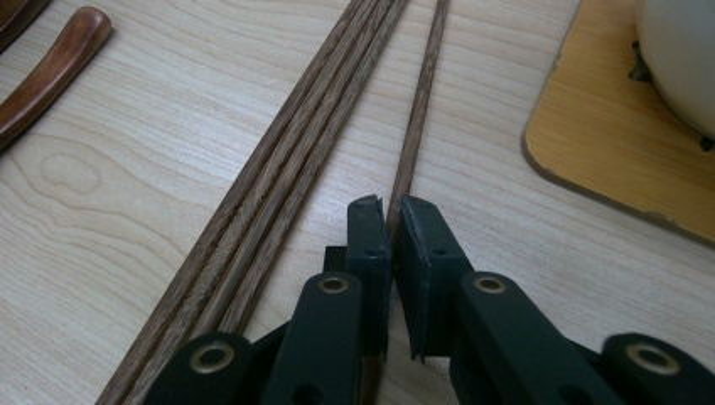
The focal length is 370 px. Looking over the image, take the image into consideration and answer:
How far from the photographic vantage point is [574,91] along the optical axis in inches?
4.97

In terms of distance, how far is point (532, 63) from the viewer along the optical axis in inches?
5.31

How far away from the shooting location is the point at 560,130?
0.122m

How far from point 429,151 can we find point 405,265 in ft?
0.173

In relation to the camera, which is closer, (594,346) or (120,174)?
(594,346)

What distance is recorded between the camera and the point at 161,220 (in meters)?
0.122

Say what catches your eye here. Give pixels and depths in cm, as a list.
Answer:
- single dark wooden chopstick (420, 108): 12.9 cm
- coaster (607, 144): 11.9 cm

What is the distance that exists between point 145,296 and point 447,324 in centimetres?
9.3

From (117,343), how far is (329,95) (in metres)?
0.104

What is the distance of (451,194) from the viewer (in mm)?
120

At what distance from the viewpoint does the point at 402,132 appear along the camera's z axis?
0.128 meters

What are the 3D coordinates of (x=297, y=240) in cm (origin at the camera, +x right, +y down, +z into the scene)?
(-1.9, 1.2, 11.8)

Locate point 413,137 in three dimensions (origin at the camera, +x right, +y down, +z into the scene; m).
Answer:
(0.020, -0.022, 0.126)

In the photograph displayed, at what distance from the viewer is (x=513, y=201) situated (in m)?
0.118

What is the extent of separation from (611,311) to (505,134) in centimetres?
6.3

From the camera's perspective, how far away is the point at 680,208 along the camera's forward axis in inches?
4.37

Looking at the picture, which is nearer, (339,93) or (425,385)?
(425,385)

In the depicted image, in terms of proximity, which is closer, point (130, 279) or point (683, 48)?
point (683, 48)
